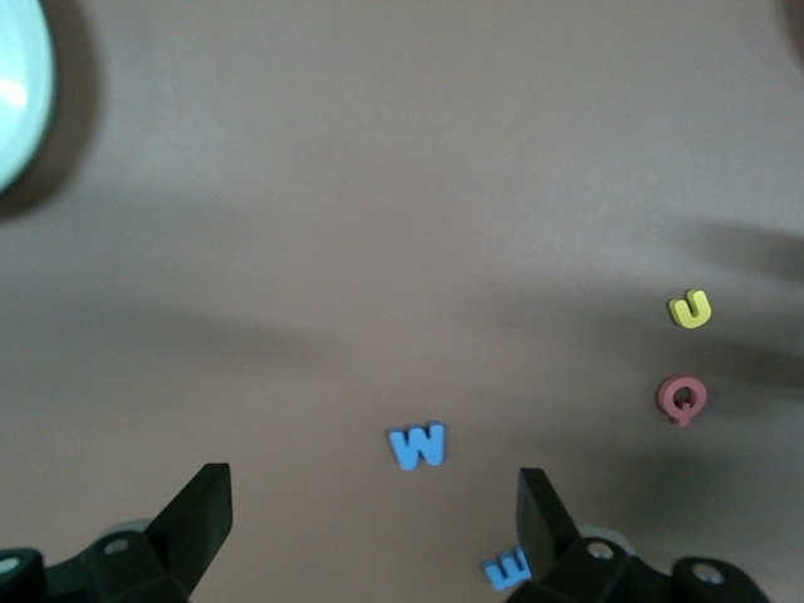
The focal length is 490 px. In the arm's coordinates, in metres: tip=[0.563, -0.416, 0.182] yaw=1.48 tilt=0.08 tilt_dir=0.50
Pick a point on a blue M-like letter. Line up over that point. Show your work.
Blue M-like letter: at (417, 442)
Where the gripper would land: (379, 354)
Offset right in the image: about 0.026 m
Offset up in the image: about -0.066 m
Image right, in the arm's axes = (cos(yaw), sin(yaw)) = (cos(1.48), sin(1.48)) = (0.091, 0.996)
Image up, in the arm's axes = (-sin(yaw), cos(yaw)) = (-0.996, 0.091)
Move = offset right * image right + offset up * image up = 0.026 * (0.091, 0.996) + (-0.066) * (-0.996, 0.091) = (0.068, 0.020) m
Goal = tip + move = (0.563, -0.416) + (0.068, 0.020) = (0.631, -0.396) m
Distance to move = sqrt(0.068^2 + 0.020^2) = 0.071 m
Already lined up (within 0.02 m)? 0.071 >= 0.02, so no
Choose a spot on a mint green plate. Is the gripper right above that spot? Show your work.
Mint green plate: at (27, 47)
Where the gripper would land: (379, 354)
Offset right in the image: about -0.205 m
Offset up in the image: about 0.199 m
Image right, in the arm's axes = (cos(yaw), sin(yaw)) = (cos(1.48), sin(1.48)) = (0.091, 0.996)
Image up, in the arm's axes = (-sin(yaw), cos(yaw)) = (-0.996, 0.091)
Move = offset right * image right + offset up * image up = -0.205 * (0.091, 0.996) + 0.199 * (-0.996, 0.091) = (-0.217, -0.186) m
Goal = tip + move = (0.563, -0.416) + (-0.217, -0.186) = (0.346, -0.602) m
Distance to move = sqrt((-0.217)^2 + (-0.186)^2) = 0.286 m
Lined up (within 0.02 m)? 0.286 >= 0.02, so no
